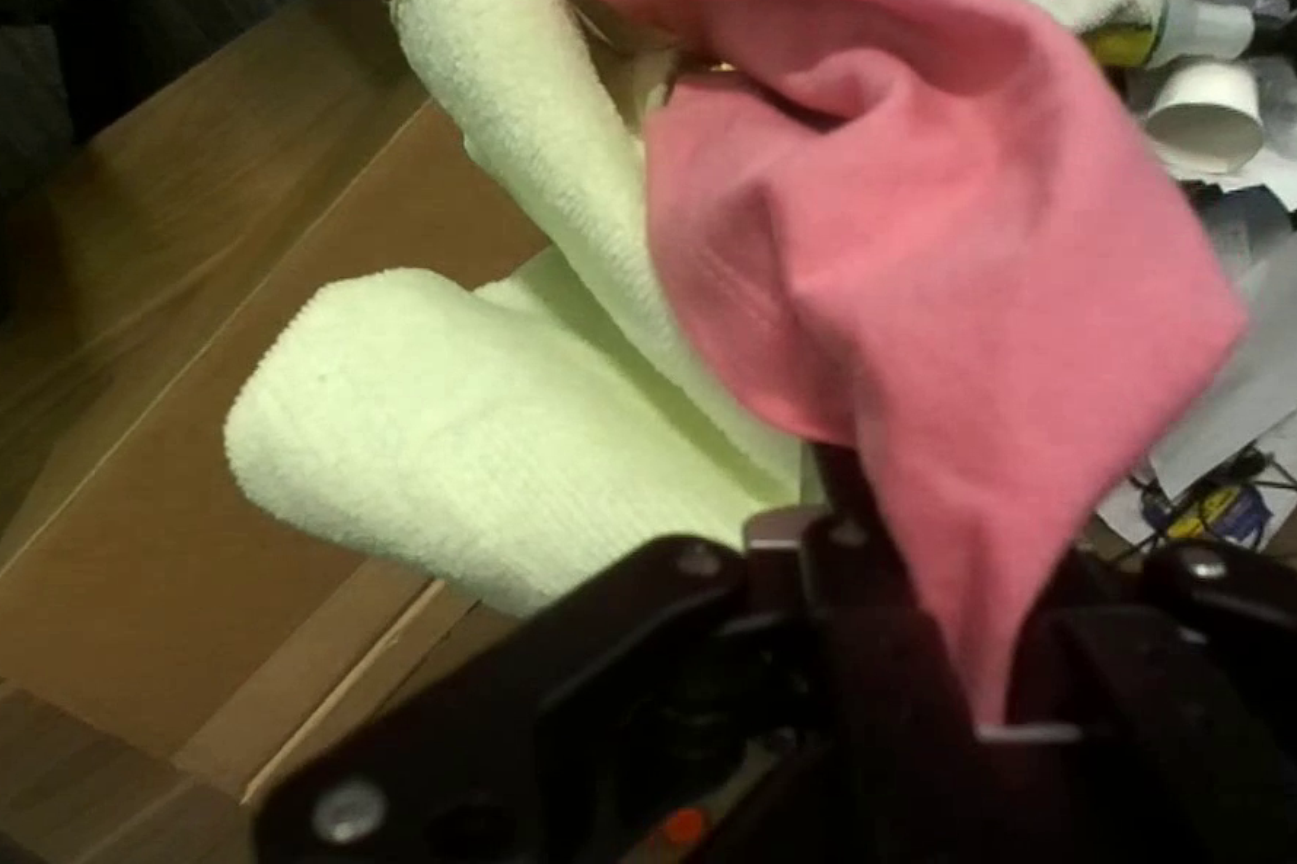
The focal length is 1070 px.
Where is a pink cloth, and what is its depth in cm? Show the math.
Position in the image: (952, 300)
Edge pixels: (680, 322), (1062, 30)
Apparent size = √((1062 - 680)² + (322 - 30)²) = 481 px
Real size ≈ 6.6 cm
Depth = focal length · real size / apparent size = 1070 · 6.6 / 481 = 14.7 cm
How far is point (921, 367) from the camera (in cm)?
13.3
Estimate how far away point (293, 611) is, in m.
0.587
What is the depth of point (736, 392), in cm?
15.9
